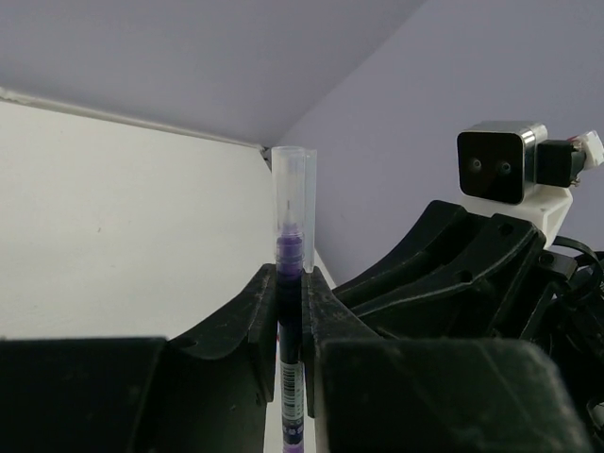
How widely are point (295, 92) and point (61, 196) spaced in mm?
502

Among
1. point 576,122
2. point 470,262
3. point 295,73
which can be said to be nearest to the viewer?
point 470,262

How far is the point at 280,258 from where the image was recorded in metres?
0.132

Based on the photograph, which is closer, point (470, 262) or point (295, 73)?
point (470, 262)

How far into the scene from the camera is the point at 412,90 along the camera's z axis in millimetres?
742

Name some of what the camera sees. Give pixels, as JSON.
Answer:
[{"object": "clear pen cap", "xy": [293, 193]}]

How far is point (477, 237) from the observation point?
18.3cm

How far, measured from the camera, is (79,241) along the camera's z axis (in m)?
0.423

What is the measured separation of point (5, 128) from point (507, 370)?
1.842ft

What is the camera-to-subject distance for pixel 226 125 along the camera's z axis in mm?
764

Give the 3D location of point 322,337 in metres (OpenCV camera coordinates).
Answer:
(0.004, 0.022, 0.077)

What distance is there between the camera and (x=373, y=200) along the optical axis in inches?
31.46

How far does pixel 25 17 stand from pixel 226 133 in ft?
1.357

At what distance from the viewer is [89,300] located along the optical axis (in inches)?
15.53

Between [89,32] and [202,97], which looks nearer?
[89,32]

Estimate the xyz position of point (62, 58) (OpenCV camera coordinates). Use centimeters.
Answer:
(-30.7, -21.9, 46.3)

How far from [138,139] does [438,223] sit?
1.755 feet

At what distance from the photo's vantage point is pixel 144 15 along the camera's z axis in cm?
46.3
